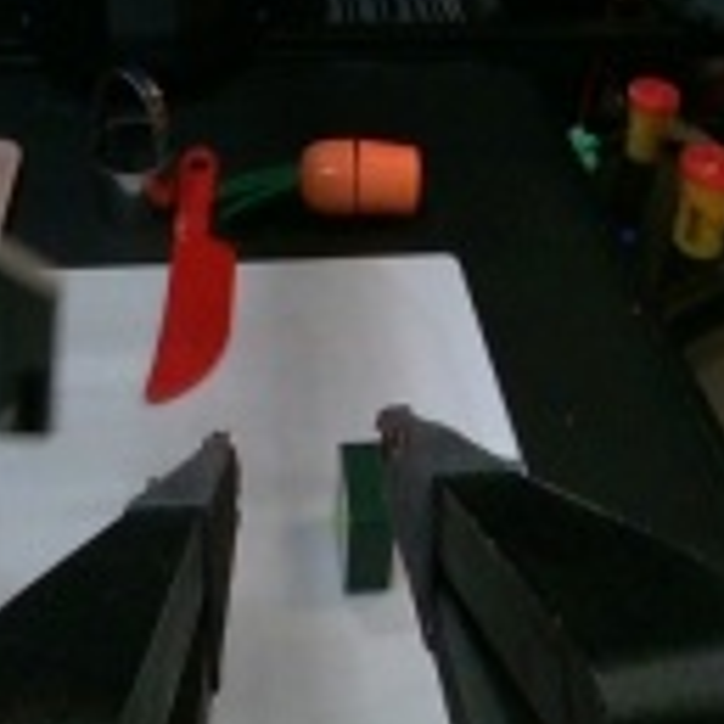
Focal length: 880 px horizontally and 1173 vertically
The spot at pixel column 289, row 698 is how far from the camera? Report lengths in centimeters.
35.7 cm
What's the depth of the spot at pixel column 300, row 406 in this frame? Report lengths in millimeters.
462 mm
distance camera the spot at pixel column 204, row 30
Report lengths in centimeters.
68.1 cm
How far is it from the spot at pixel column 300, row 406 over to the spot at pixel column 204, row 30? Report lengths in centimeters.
32.0 cm
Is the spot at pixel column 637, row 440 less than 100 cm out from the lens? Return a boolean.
true
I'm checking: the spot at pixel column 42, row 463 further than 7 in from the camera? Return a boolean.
true
